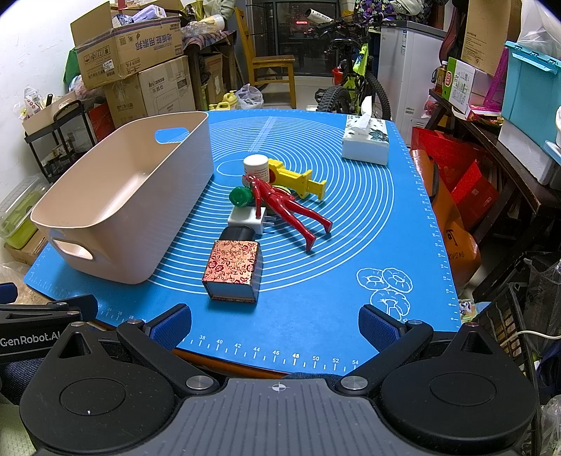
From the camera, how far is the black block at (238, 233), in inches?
12.6

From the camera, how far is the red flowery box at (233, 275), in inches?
10.3

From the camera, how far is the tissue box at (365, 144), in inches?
17.4

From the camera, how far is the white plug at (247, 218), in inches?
13.5

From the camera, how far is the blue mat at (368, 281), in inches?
11.6

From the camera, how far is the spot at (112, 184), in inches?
16.3

